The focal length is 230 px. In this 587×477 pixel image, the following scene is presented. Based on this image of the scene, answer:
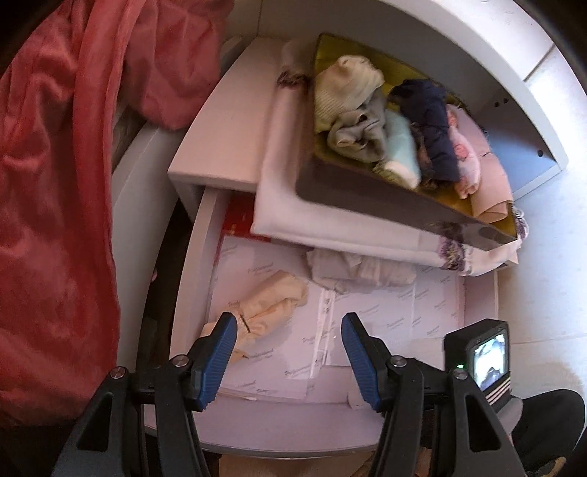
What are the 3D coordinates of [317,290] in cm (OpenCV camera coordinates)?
(3.5, 4.7, 27.8)

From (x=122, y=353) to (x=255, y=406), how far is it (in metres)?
0.170

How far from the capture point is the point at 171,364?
0.228 feet

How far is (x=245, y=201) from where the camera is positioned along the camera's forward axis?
0.962 feet

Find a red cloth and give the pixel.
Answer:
(55, 183)

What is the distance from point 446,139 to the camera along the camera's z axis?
17.6 centimetres

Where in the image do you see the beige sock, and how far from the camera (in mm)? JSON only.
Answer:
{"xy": [271, 304], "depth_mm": 238}

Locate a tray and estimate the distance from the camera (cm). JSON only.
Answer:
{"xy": [367, 191], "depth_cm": 15.6}

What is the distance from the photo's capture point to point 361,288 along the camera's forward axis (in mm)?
286

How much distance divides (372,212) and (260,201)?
93 mm

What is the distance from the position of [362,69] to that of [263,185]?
14.3 cm

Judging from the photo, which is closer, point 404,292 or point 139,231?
point 139,231

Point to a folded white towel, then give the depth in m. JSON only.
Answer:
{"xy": [286, 183], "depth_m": 0.182}

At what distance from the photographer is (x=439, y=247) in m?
0.205

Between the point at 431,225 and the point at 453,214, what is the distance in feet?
0.090

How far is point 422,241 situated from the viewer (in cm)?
20.2

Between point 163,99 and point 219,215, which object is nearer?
point 163,99

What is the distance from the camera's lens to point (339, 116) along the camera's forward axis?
0.171 meters

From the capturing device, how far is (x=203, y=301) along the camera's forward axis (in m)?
0.236

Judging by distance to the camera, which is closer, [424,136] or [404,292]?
[424,136]

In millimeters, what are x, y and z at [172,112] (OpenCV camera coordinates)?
(-126, -150, 186)
